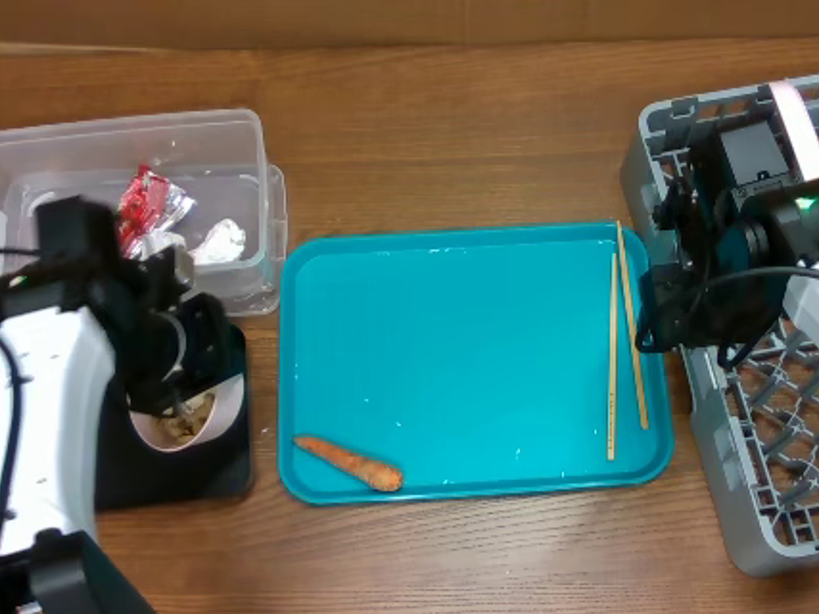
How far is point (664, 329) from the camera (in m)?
0.687
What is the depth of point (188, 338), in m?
0.713
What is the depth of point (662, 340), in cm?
69.3
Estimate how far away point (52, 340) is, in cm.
52.2
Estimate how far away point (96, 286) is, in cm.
57.2
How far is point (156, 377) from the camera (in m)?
0.695
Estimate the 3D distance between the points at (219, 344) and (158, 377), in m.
0.054
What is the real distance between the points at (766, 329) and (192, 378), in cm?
46.9
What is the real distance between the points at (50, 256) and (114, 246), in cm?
4.8
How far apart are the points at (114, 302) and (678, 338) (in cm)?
41.3
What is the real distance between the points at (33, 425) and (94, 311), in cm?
10.4
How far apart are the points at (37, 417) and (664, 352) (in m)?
0.458
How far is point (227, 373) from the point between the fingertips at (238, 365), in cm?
7.8
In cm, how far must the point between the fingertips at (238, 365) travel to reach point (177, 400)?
9.1
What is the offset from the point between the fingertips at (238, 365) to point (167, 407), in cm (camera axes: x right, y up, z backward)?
-4.0, -3.4, 7.5
